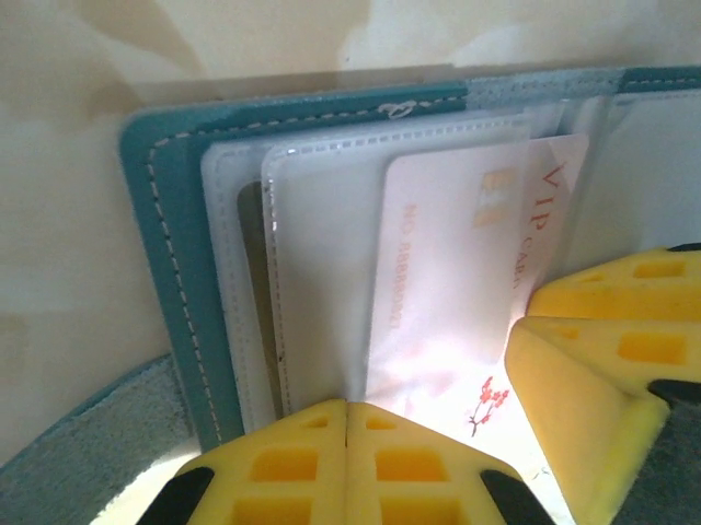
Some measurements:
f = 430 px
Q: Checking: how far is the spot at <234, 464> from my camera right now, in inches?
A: 2.6 in.
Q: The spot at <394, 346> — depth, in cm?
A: 8.9 cm.
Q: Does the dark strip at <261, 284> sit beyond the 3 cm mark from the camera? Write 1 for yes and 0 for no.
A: 1
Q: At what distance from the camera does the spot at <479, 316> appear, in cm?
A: 9.9 cm.
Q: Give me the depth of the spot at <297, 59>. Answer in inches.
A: 2.5 in.
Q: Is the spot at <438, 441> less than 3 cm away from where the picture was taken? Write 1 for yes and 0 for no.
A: 0
